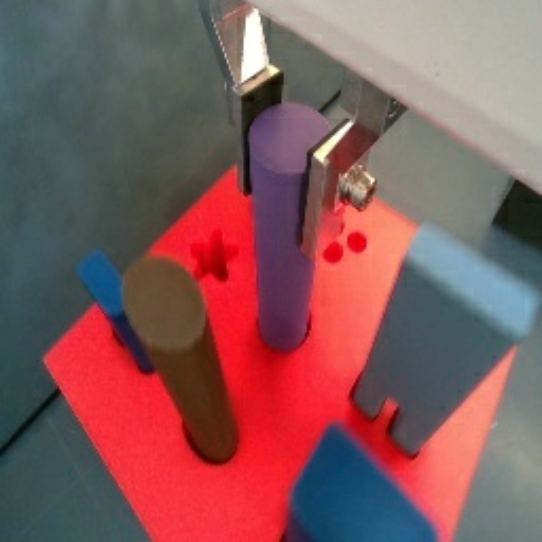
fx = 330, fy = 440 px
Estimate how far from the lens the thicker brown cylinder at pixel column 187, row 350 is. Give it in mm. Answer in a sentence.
The thicker brown cylinder at pixel column 187, row 350 sits 104mm from the camera.

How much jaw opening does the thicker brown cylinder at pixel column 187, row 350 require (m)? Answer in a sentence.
The true width of the thicker brown cylinder at pixel column 187, row 350 is 0.021m.

